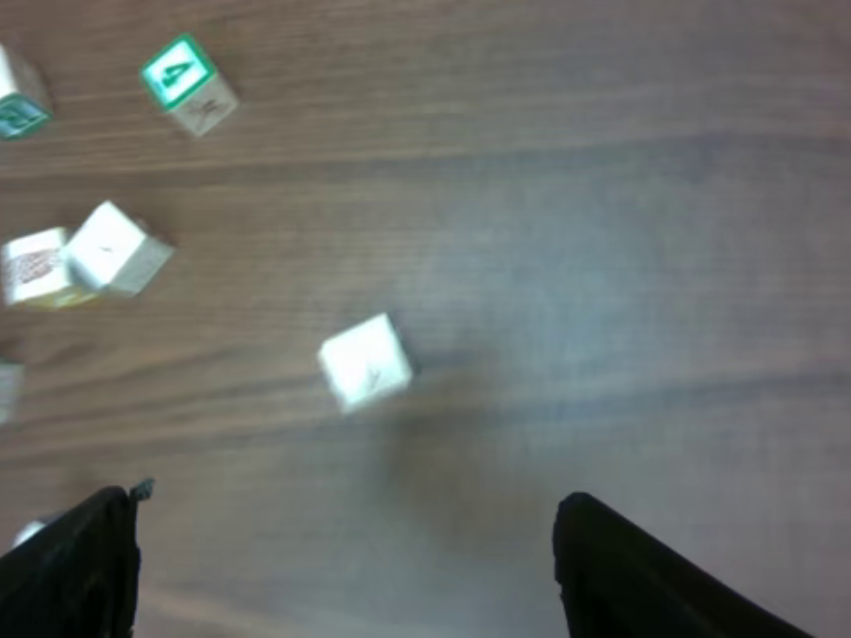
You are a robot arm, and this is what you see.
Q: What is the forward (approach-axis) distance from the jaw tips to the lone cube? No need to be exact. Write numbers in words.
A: Fourteen centimetres.
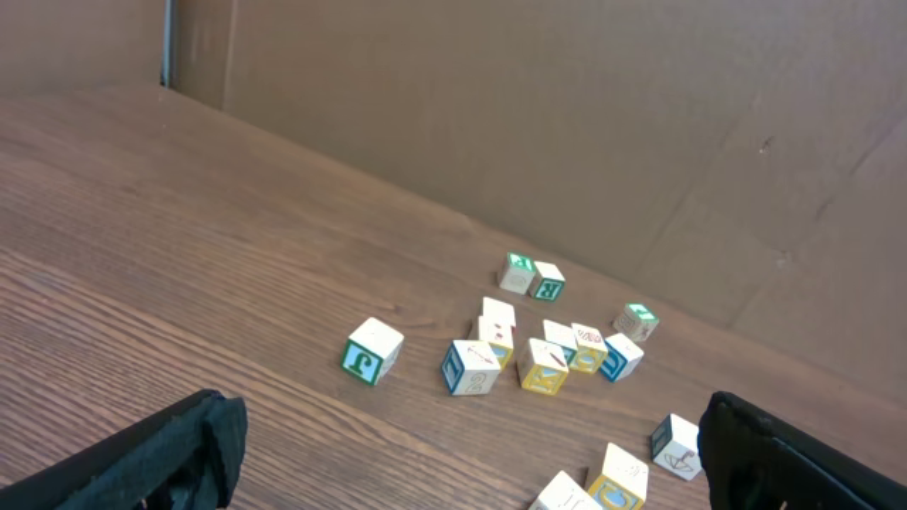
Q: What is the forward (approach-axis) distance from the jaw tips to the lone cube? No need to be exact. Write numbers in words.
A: Eighteen centimetres.
